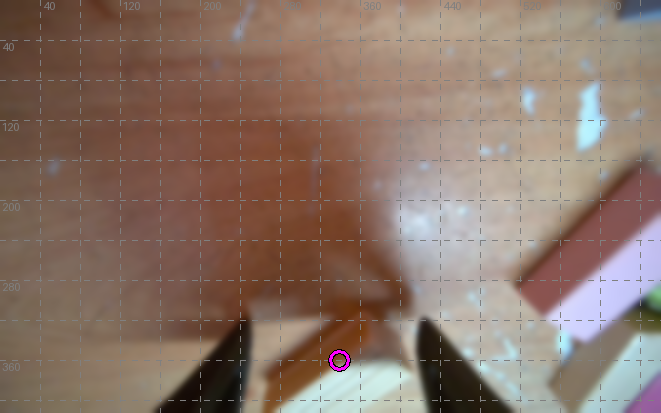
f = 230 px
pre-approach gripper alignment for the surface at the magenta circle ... 0.2 cm to the right, 0.1 cm down
